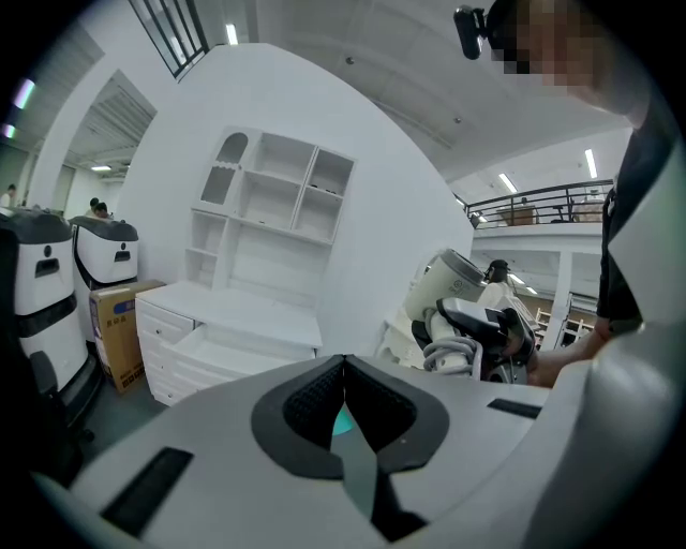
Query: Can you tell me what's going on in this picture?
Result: A fisheye view past a gripper's dark jaws shows a large indoor space with a shelved cabinet against a wall, bulky machines on the left, and a person leaning in at the right.
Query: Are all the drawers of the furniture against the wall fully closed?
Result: No, one of its wide drawers is pulled open.
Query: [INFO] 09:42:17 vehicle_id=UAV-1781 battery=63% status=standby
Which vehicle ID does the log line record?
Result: UAV-1781
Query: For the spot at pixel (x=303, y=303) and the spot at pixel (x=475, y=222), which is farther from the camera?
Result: The spot at pixel (x=475, y=222)
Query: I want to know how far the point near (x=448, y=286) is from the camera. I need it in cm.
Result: 18.7cm
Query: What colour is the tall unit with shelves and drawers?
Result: It is white.
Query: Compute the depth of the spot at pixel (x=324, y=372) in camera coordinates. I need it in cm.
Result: 8.2cm
